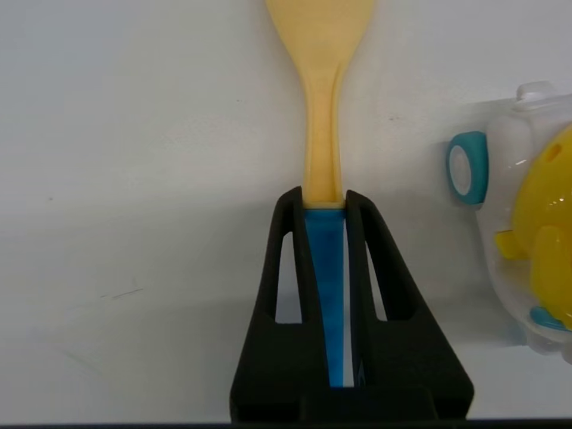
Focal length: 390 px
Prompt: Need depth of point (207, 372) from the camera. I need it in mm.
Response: 155 mm

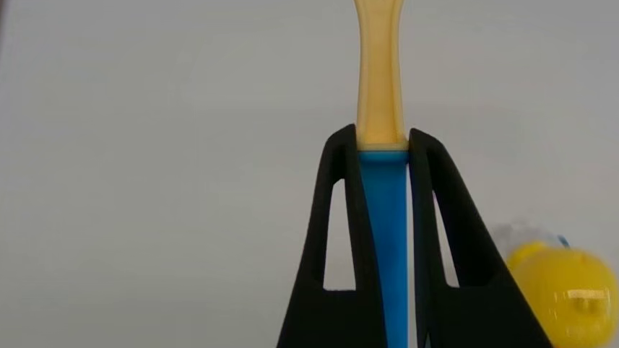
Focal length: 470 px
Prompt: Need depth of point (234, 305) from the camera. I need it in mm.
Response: 357 mm

